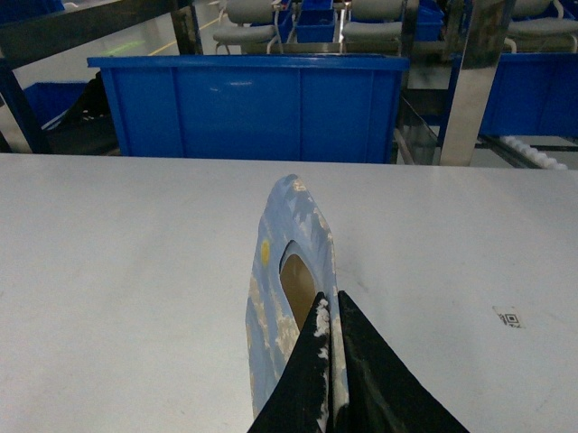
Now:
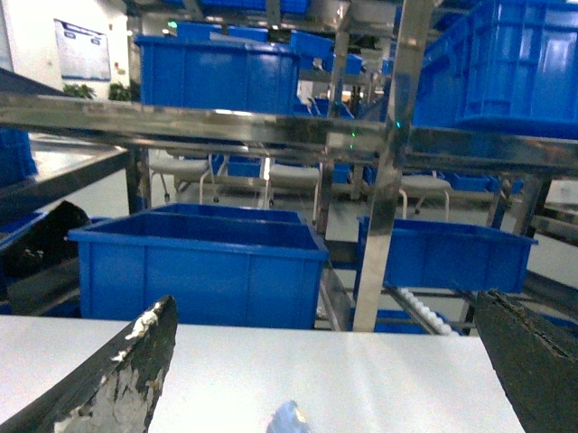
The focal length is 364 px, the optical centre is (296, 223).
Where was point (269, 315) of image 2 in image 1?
[330, 152]
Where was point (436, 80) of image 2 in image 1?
out of view
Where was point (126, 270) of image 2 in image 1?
[157, 100]
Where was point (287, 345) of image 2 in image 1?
[349, 178]
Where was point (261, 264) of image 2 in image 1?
[316, 82]
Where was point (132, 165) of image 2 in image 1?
[176, 9]
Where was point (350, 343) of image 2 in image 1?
[436, 177]
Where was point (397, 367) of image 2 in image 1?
[503, 204]
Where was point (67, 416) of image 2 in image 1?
on the gripper
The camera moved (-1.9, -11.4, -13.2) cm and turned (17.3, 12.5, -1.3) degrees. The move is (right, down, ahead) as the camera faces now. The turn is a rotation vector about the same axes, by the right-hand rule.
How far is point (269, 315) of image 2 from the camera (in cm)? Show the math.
In image 1: (330, 152)
Lens distortion: small
With the camera's turn undone = (330, 152) rotated by (-17.3, -12.5, 1.3) degrees = (250, 263)
Parallax in y = 263 − 315 = -52 px
Pixels from centre = 263 − 223 = 40 px
Depth = (focal length × move down − pixels from centre × move ahead) / parallax = (364 × (-11.4) − 40 × (-13.2)) / (-52) = (-4149.6 − (-528)) / (-52) = -3621.6 / (-52) = 69.6 cm
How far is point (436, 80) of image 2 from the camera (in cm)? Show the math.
In image 1: out of view, so can't triangulate
Depth by eye ≈ 64.1 cm
